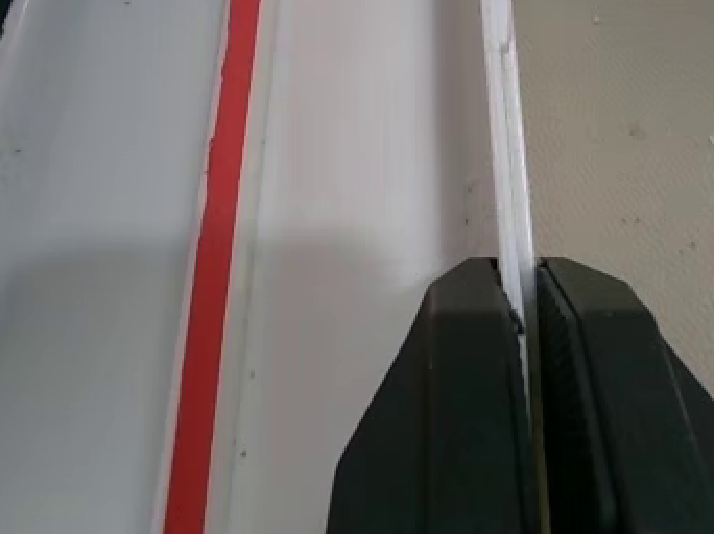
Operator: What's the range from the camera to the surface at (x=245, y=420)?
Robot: 10.6 centimeters.
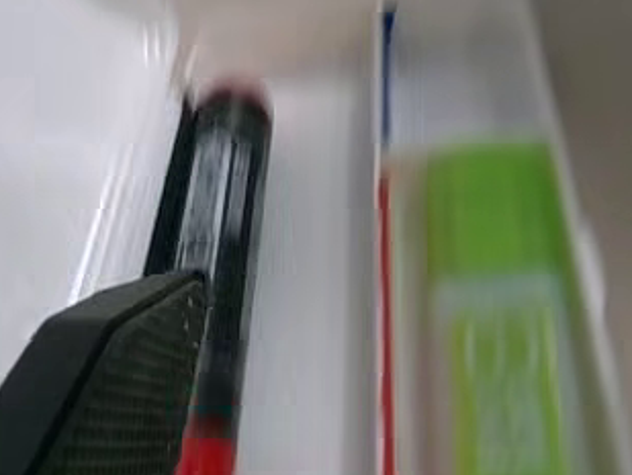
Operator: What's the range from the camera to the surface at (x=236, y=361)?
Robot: 14.9 centimeters.
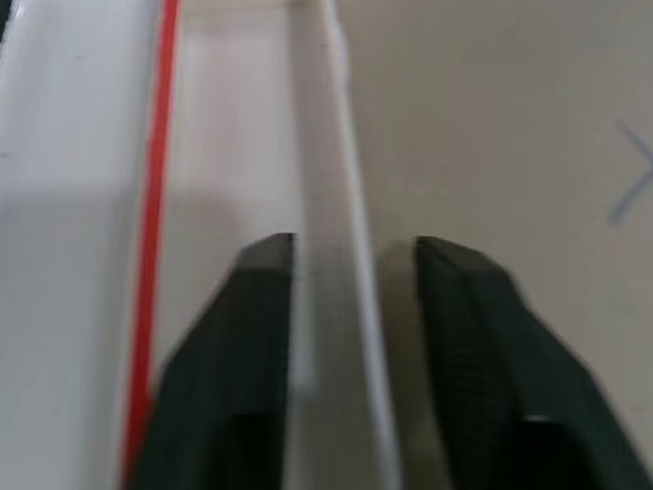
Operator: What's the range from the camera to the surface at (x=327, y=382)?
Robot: 9.1 centimeters.
